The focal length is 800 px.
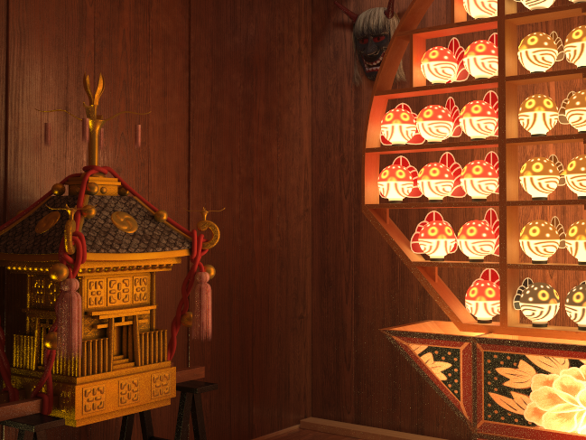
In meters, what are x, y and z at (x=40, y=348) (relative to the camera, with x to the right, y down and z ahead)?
(-0.79, 0.41, 2.70)

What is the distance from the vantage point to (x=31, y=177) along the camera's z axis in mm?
2959

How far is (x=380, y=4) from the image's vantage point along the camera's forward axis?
3.84 m

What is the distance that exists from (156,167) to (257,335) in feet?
3.14

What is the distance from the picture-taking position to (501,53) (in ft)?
8.99

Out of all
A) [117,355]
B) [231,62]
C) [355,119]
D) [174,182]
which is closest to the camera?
[117,355]

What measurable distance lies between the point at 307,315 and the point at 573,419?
1.85 metres

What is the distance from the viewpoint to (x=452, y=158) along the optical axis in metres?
3.00

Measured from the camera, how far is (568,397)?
2450 mm

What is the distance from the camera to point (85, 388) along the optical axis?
2.54m

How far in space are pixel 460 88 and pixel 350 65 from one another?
1162mm

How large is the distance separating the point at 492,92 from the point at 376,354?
4.98ft

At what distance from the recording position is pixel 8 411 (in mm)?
2453

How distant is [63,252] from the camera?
2411mm

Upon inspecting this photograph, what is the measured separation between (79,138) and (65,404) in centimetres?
103

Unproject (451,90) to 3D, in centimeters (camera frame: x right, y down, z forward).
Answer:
(59, -49, 295)

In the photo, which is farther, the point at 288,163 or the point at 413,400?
the point at 288,163

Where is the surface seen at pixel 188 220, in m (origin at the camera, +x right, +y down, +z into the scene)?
(-0.44, 0.00, 3.51)

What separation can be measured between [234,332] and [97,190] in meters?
1.24

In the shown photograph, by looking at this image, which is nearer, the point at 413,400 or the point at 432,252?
the point at 432,252

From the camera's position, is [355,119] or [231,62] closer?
[231,62]

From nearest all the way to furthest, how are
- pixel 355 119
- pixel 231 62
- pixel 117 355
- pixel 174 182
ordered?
pixel 117 355 < pixel 174 182 < pixel 231 62 < pixel 355 119

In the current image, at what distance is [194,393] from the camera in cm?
283
